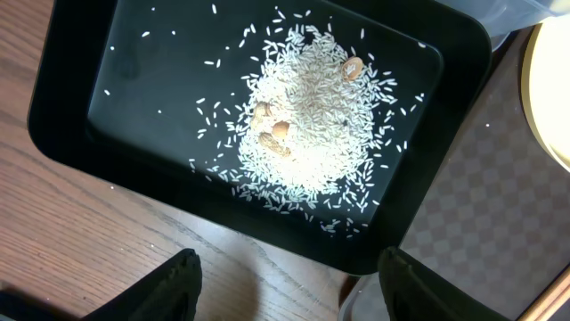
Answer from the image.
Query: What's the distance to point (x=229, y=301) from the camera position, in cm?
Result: 26.1 cm
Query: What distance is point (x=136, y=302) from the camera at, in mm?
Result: 62 mm
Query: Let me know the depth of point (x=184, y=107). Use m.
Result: 0.227 m
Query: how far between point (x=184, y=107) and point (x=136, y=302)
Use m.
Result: 0.186 m
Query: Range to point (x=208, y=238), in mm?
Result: 250 mm
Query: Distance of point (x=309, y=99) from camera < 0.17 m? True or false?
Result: false
